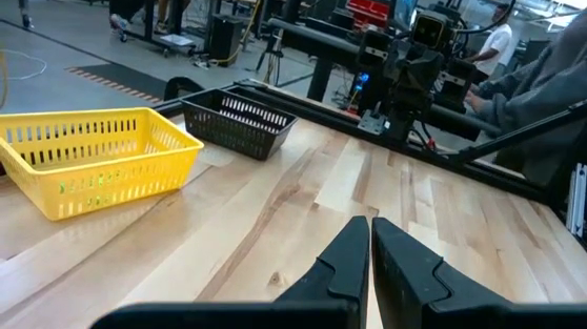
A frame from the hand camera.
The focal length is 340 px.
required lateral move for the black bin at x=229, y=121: Left.
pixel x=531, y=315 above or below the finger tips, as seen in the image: Below.
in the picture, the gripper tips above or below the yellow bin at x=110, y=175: Below.
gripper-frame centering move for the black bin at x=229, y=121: Left 17cm, down 4cm.
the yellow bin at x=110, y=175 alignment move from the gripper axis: Left 21cm, down 5cm.
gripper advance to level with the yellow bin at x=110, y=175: 18cm.
